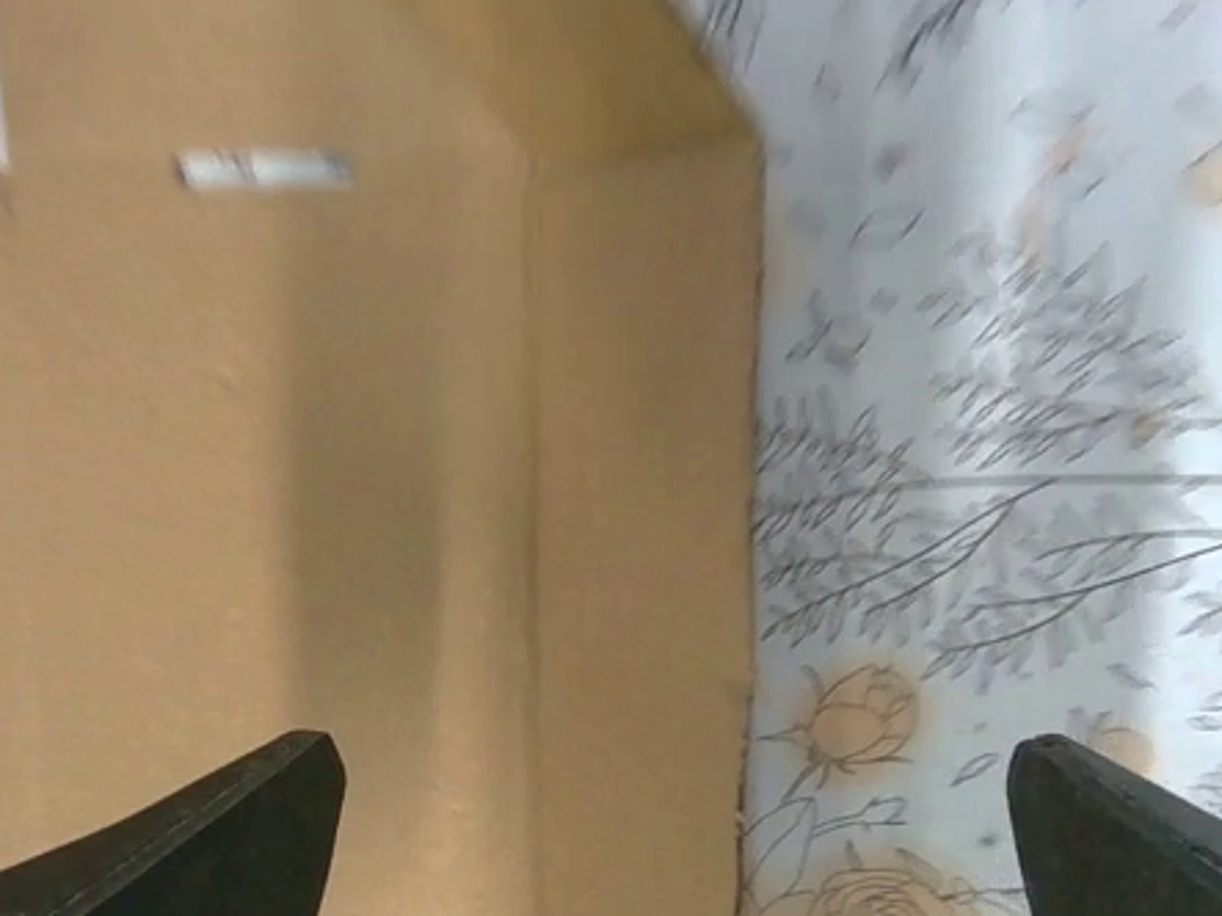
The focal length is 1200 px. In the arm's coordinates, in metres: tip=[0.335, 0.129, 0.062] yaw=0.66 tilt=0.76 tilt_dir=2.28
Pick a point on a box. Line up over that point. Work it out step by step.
Box: at (62, 473)
Going straight down, the gripper lands at: (694, 683)
Gap right in the picture ≈ -0.111 m
Gap up in the picture ≈ 0.038 m
Picture right, in the arm's axes = (cos(yaw), sin(yaw)) = (cos(0.66), sin(0.66)) = (0.790, 0.613)
Picture up, in the arm's axes = (-sin(yaw), cos(yaw)) = (-0.613, 0.790)
Move = gap right · picture right + gap up · picture up = -0.111 · (0.790, 0.613) + 0.038 · (-0.613, 0.790) = (-0.111, -0.038) m
New position = tip + move = (0.335, 0.129) + (-0.111, -0.038) = (0.224, 0.091) m
Length of the move = √((-0.111)² + (-0.038)²) = 0.117 m
Lined up before moving (within 0.02 m)? 0.117 ≥ 0.02, so no
